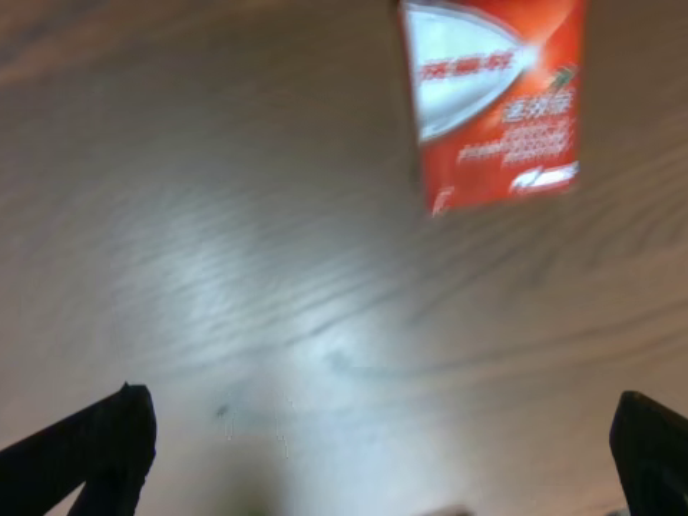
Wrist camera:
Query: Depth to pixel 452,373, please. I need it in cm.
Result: approx. 29.7 cm
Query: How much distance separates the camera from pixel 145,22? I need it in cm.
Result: approx. 19.0 cm
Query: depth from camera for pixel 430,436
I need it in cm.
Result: approx. 32.3 cm
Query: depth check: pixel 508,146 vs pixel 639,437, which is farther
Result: pixel 508,146
